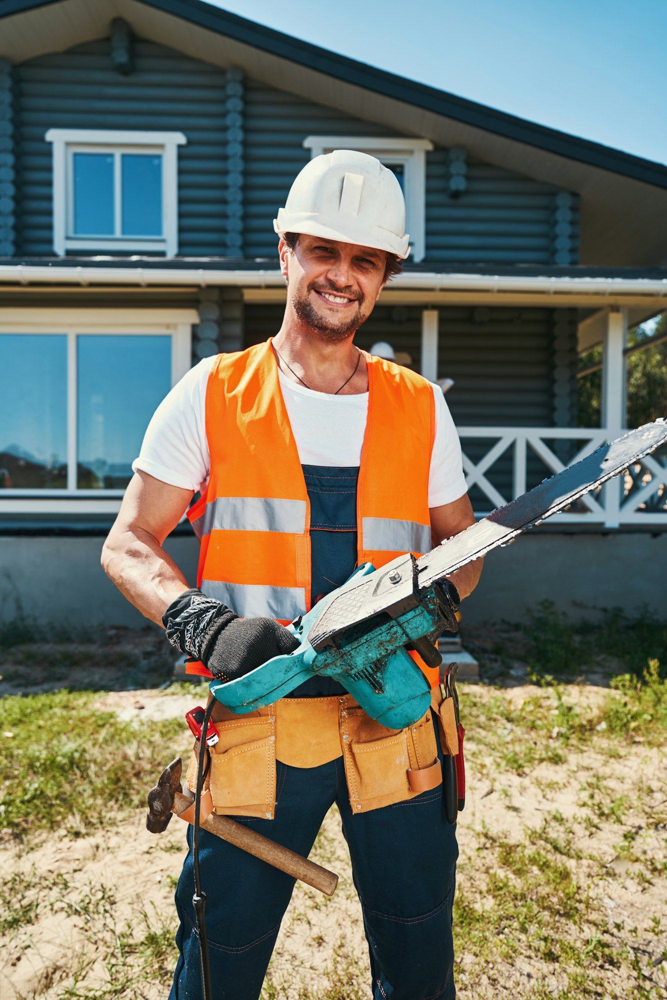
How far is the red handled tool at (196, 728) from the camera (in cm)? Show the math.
Edge pixels: (192, 709), (213, 746)
Real size across the line of sight: about 9.3 cm
Size in the image = sqrt((213 - 192)^2 + (746 - 709)^2) = 43 px
Focal length: about 640 px
Depth = focal length * real size / size in the image = 640 * 9.3 / 43 = 138.4 cm
